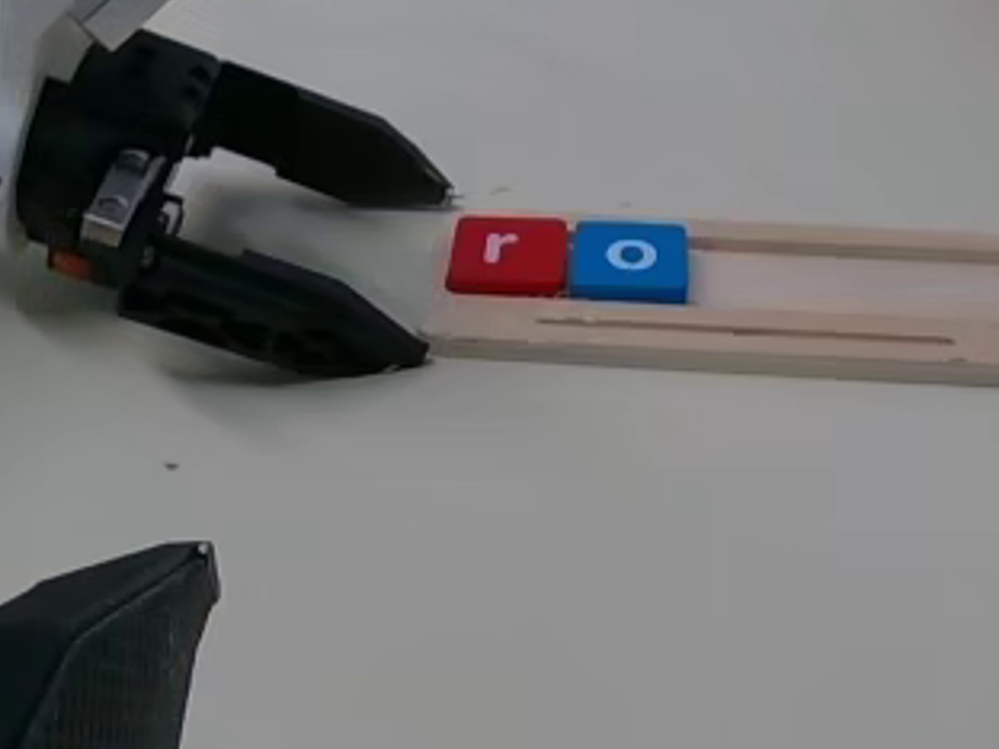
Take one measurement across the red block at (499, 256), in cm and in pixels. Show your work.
Actual size ≈ 3.2 cm
Endpoints: (453, 254), (569, 259)
Size in pixels = √((569 - 453)² + (259 - 254)²) = 116 px
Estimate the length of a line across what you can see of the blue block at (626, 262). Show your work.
Actual size ≈ 3.3 cm
Endpoints: (571, 262), (690, 262)
Size in pixels = 690 - 571 = 119 px
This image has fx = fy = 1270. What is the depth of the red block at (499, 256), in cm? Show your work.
Distance from the camera = focal length × actual size / size in pixels = 1270 × 3.2 / 116 = 35.0 cm
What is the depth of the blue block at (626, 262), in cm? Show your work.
Distance from the camera = focal length × actual size / size in pixels = 1270 × 3.3 / 119 = 35.2 cm
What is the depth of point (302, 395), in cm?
31.5
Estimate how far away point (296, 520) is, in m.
0.285
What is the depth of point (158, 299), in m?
0.309
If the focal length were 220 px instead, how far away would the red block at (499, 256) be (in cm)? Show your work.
Distance from the camera = focal length × actual size / size in pixels = 220 × 3.2 / 116 = 6.1 cm
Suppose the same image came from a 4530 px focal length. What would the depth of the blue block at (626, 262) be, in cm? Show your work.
Distance from the camera = focal length × actual size / size in pixels = 4530 × 3.3 / 119 = 125.6 cm
